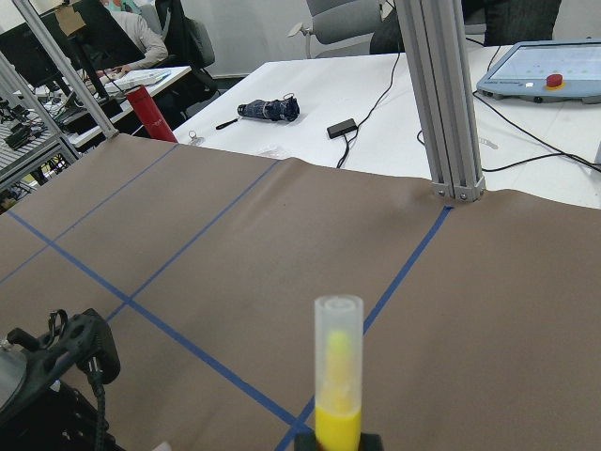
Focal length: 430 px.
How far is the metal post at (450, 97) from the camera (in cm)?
51.1
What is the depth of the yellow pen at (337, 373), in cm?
13.1
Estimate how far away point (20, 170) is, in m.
1.780
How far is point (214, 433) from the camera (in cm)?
48.2
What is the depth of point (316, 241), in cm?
66.2
